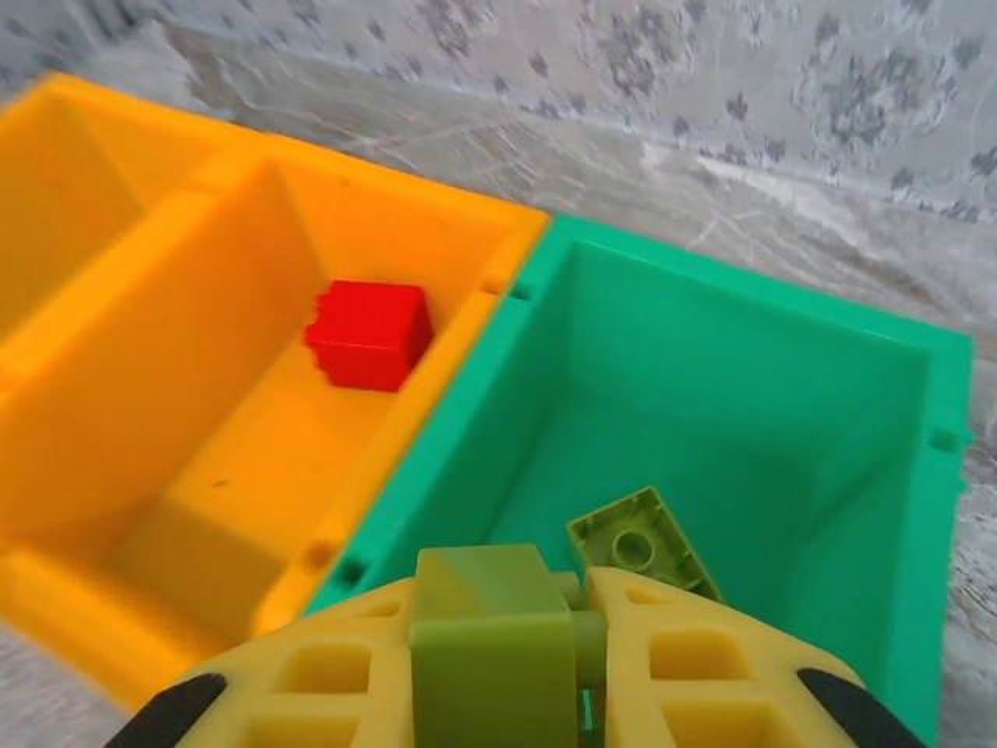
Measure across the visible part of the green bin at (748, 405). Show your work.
True size ≈ 12.0 cm
Edge pixels: (435, 412), (953, 523)
Size in pixels = √((953 - 435)² + (523 - 412)²) = 530 px
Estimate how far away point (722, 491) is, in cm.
21.1
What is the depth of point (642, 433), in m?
0.224
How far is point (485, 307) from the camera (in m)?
0.175
